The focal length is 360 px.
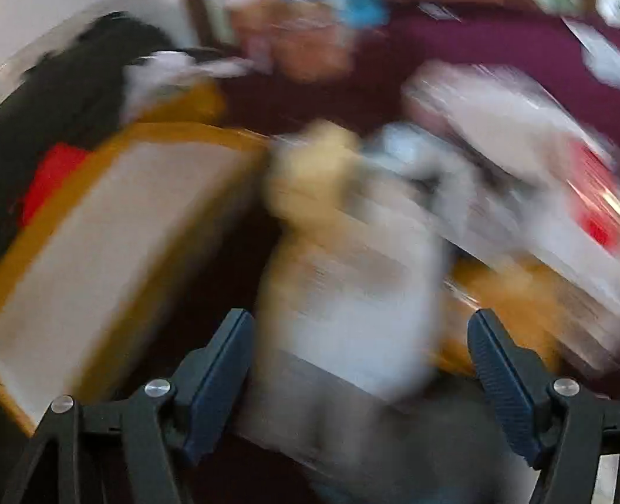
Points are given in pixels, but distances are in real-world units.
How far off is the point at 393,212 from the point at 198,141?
23.5 centimetres

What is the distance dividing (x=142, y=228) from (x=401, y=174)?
0.204m

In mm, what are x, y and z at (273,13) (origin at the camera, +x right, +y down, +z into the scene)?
(-64, -333, 430)

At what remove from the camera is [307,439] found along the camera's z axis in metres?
0.155

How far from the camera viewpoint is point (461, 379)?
164 millimetres

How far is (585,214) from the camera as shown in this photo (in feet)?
0.505

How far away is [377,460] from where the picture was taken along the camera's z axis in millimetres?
151

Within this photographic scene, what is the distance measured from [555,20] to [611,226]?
1.902ft

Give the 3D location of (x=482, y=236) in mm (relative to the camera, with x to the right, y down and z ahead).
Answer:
(95, -7, 184)

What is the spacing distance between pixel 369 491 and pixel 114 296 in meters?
0.199

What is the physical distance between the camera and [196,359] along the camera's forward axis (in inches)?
3.48

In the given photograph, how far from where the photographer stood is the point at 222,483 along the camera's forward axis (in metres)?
0.159

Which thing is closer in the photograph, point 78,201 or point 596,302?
point 596,302

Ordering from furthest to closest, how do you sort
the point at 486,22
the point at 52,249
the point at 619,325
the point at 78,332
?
the point at 486,22 → the point at 52,249 → the point at 78,332 → the point at 619,325

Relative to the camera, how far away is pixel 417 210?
19.6 centimetres

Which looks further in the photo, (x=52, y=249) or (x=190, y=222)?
(x=52, y=249)

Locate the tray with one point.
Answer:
(87, 258)

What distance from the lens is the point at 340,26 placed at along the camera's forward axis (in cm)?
39.7
